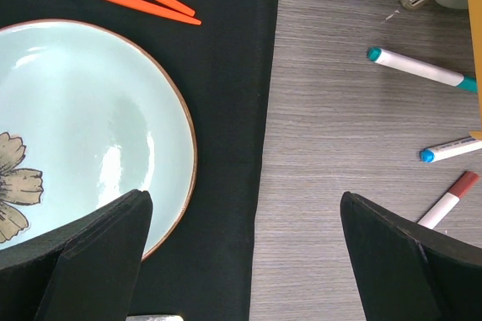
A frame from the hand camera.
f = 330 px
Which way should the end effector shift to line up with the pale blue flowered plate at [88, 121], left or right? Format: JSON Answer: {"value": "left"}
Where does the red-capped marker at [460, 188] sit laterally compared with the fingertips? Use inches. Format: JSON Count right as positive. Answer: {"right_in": 8.0}
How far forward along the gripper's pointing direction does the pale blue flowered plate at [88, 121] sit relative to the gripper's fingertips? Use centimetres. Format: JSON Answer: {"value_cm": 10.8}
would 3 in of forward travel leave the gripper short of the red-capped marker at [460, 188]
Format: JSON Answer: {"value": true}
